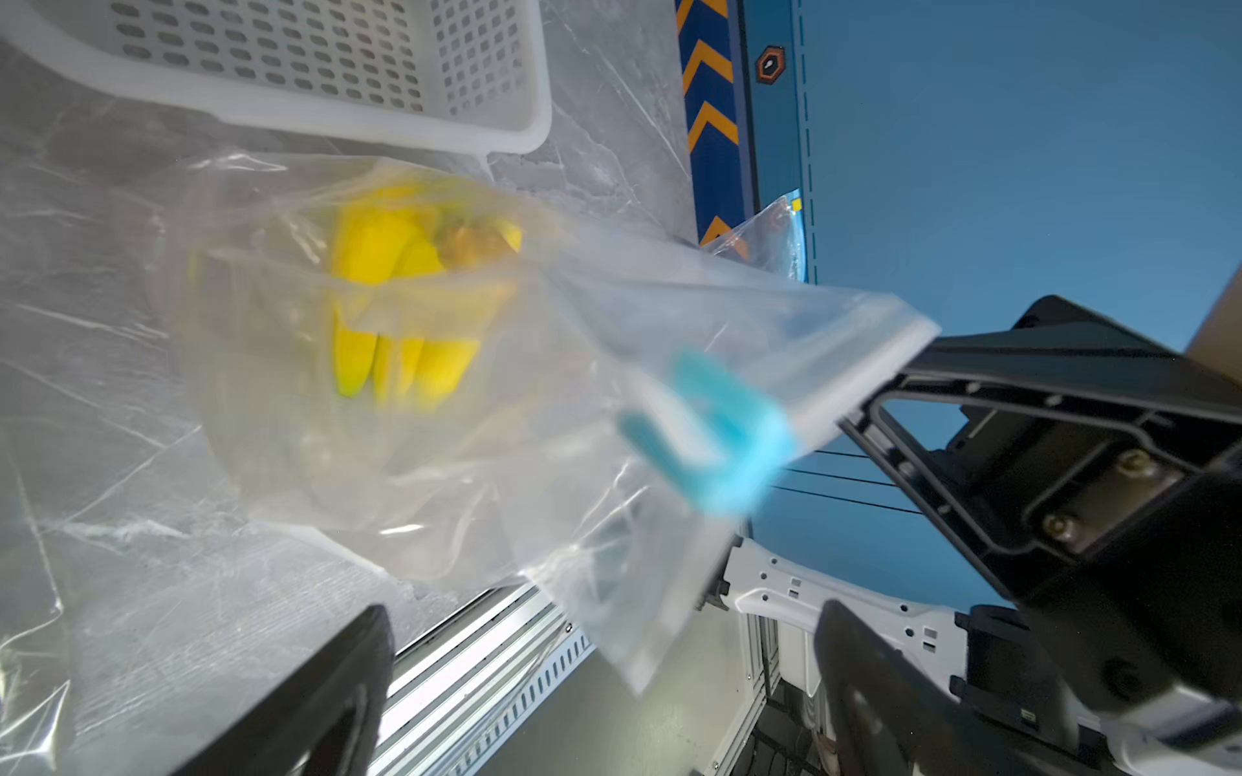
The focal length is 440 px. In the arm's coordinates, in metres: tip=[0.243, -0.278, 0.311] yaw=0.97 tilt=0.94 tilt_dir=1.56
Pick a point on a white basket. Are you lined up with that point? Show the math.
White basket: pixel (416, 74)
Spot straight below the gripper: (276, 461)
Error right in the image ≈ 0.089 m
Error up in the image ≈ 0.279 m
Image right, in the arm's axes = (cos(yaw), sin(yaw)) = (cos(0.97), sin(0.97)) = (0.565, 0.825)
Image up, in the arm's axes = (-sin(yaw), cos(yaw)) = (-0.825, 0.565)
Move = error right * image right + error up * image up = 0.089 * (0.565, 0.825) + 0.279 * (-0.825, 0.565) = (-0.180, 0.231) m
New position = tip + move = (0.243, -0.278) + (-0.180, 0.231) = (0.063, -0.047) m
Length of the move = sqrt((-0.180)^2 + 0.231^2) = 0.293 m
Lined up (within 0.02 m)? 0.293 >= 0.02, so no
